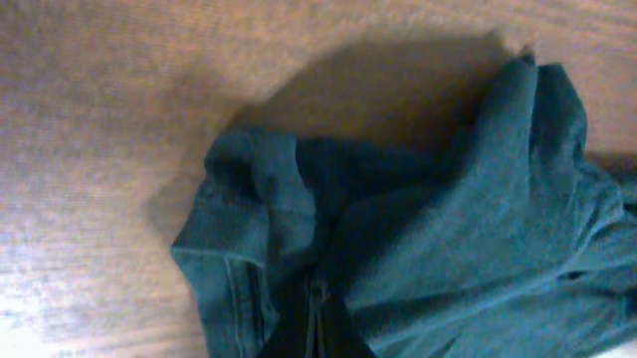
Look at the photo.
**Question:** Along the viewing direction, how far away is the spot at (107,288)?
**Answer:** Roughly 0.124 m from the viewpoint.

**Question:** Would you say the spot at (221,263) sits under 0.2 m away from the camera?
**Answer:** Yep

**Question:** I'd like the distance from the camera to the spot at (91,147).
**Answer:** 0.110 m, roughly.

**Question:** Figure out whether the spot at (573,44) or the spot at (212,274) is nearer the camera.
**Answer:** It looks like the spot at (212,274) is nearer.

**Question:** how far away is the spot at (57,105) from the camera in this shot
**Answer:** Somewhere near 0.104 m.

